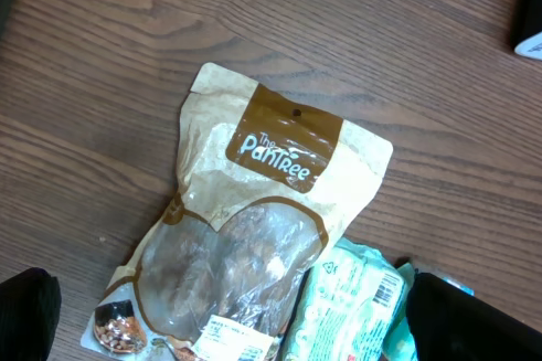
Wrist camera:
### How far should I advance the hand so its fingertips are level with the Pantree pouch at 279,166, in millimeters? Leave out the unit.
154

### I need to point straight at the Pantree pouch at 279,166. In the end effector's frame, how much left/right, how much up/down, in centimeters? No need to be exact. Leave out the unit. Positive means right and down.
(4, 4)

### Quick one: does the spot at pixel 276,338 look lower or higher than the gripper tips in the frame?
lower

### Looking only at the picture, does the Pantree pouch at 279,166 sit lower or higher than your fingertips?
higher

